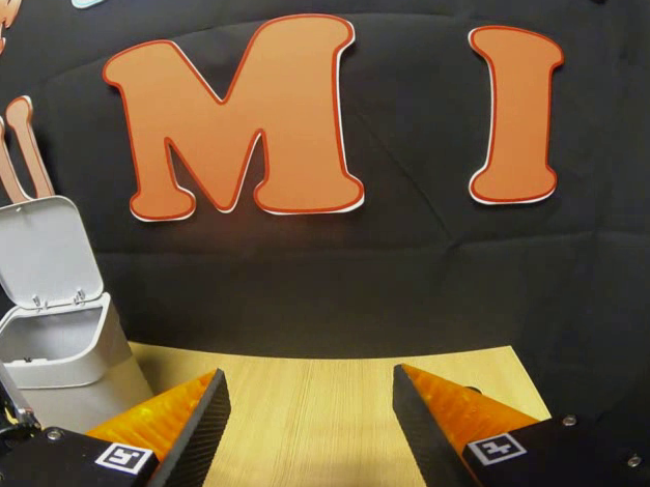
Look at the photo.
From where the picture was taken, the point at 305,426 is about 47.2 cm away.
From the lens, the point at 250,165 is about 43.1 cm away.
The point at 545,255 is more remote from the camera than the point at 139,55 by 14.8 cm.
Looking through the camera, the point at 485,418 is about 9.3 cm away.
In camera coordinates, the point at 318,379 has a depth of 58.8 cm.
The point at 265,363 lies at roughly 63.5 cm from the camera.
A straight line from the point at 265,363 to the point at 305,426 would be 19.7 cm long.
